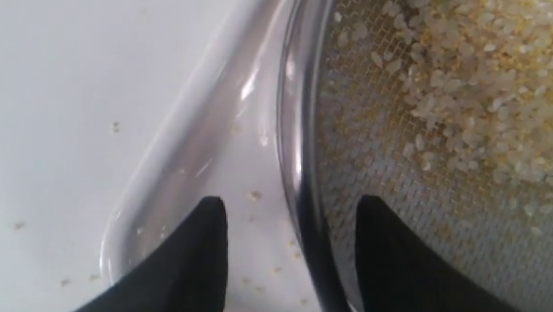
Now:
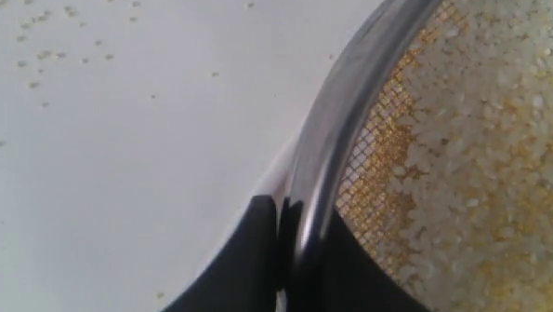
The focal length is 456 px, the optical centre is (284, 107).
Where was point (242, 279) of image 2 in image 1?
on the gripper
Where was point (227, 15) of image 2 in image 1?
out of view
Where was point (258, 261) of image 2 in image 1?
on the gripper
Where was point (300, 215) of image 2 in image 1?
on the gripper
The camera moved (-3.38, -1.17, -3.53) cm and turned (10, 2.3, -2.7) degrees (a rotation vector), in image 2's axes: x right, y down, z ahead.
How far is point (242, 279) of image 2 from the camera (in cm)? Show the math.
In image 1: it moves with the camera, so can't triangulate
Depth by eye: about 7.8 cm
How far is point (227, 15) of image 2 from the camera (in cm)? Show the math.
In image 1: out of view, so can't triangulate
Depth by eye: about 15.1 cm
